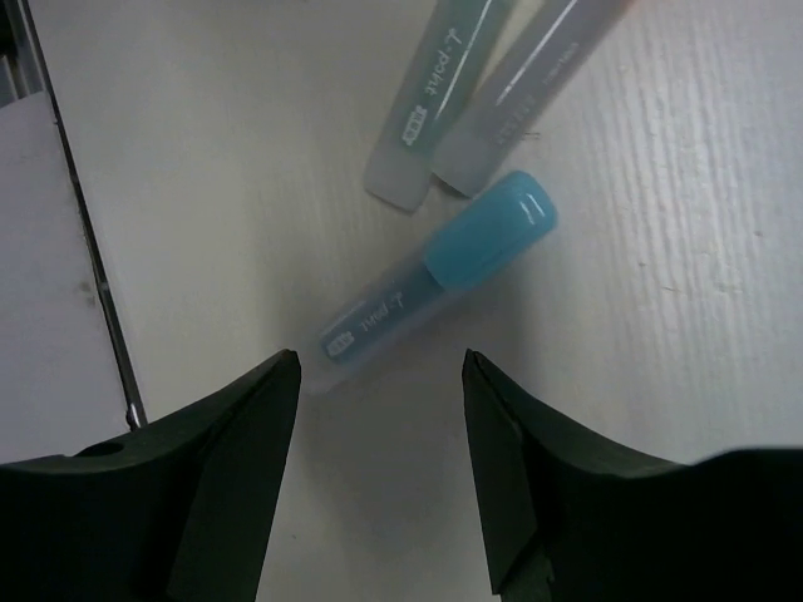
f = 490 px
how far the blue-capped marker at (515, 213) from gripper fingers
About 6.4 cm.

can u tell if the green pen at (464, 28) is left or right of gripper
Right, no doubt.

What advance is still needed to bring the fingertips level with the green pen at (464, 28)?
About 9.2 cm along the axis.

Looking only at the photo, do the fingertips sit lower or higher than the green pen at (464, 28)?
The fingertips are lower in the photo.

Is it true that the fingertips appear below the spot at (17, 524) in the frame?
No.

